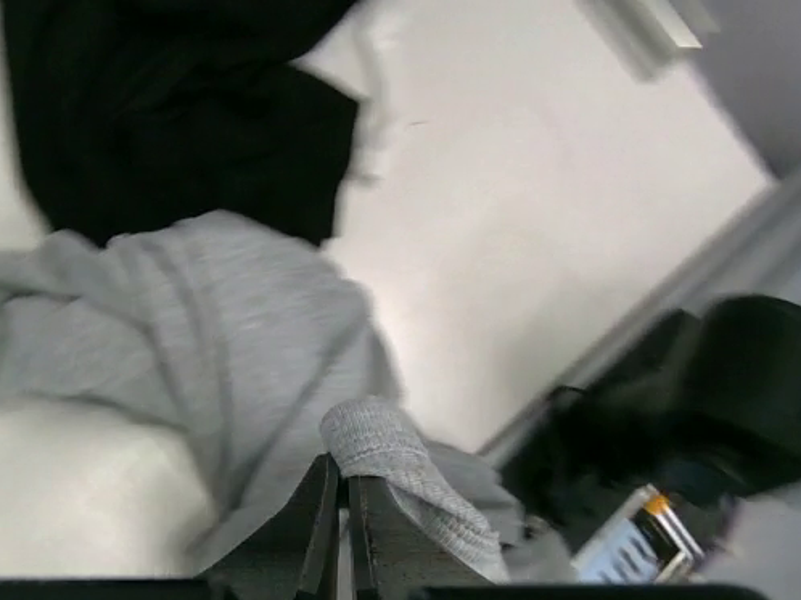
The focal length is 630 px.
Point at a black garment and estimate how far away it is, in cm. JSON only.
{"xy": [163, 111], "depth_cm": 33.0}
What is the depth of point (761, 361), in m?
0.259
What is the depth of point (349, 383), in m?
0.322
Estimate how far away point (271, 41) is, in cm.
34.6
